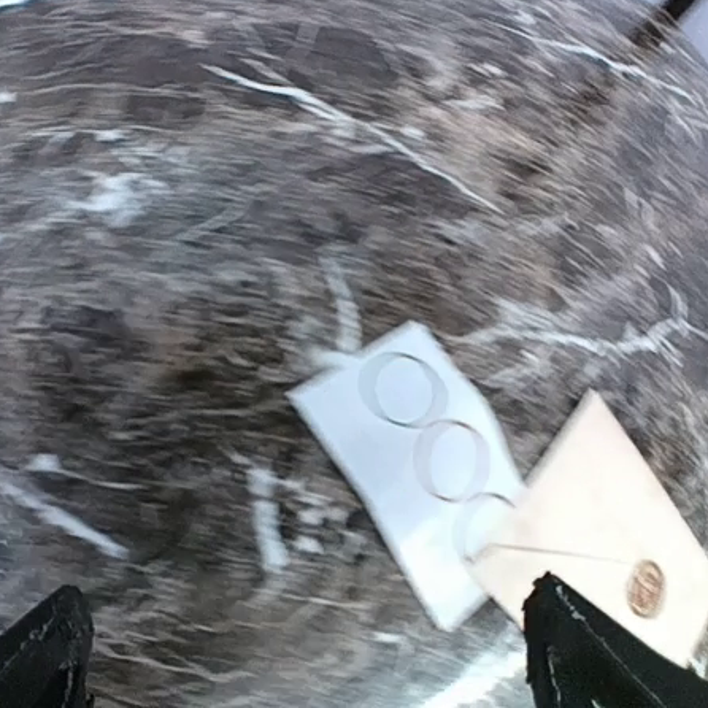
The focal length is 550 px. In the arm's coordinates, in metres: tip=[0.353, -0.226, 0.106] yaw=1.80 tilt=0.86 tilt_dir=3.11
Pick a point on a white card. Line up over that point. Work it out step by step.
White card: pixel (408, 429)
Spot straight below the gripper: (232, 585)
Offset right in the picture ≈ 0.066 m
Offset up in the picture ≈ 0.058 m
Picture right, in the arm's axes = (cos(yaw), sin(yaw)) = (cos(1.80), sin(1.80)) = (-0.227, 0.974)
Picture up, in the arm's axes = (-sin(yaw), cos(yaw)) = (-0.974, -0.227)
Move = offset right × picture right + offset up × picture up = 0.066 × (-0.227, 0.974) + 0.058 × (-0.974, -0.227) = (-0.071, 0.051) m
Goal = tip + move = (0.353, -0.226) + (-0.071, 0.051) = (0.282, -0.175) m
Length of the move = √((-0.071)² + 0.051²) = 0.087 m
Already lined up (within 0.02 m)? 0.087 ≥ 0.02, so no
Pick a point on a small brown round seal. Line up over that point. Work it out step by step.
Small brown round seal: pixel (648, 577)
Spot straight below the gripper: (232, 585)
Offset right in the picture ≈ 0.206 m
Offset up in the picture ≈ -0.020 m
Picture right, in the arm's axes = (cos(yaw), sin(yaw)) = (cos(1.80), sin(1.80)) = (-0.227, 0.974)
Picture up, in the arm's axes = (-sin(yaw), cos(yaw)) = (-0.974, -0.227)
Move = offset right × picture right + offset up × picture up = 0.206 × (-0.227, 0.974) + (-0.020) × (-0.974, -0.227) = (-0.027, 0.205) m
Goal = tip + move = (0.353, -0.226) + (-0.027, 0.205) = (0.326, -0.021) m
Length of the move = √((-0.027)² + 0.205²) = 0.207 m
Already lined up (within 0.02 m)? 0.207 ≥ 0.02, so no
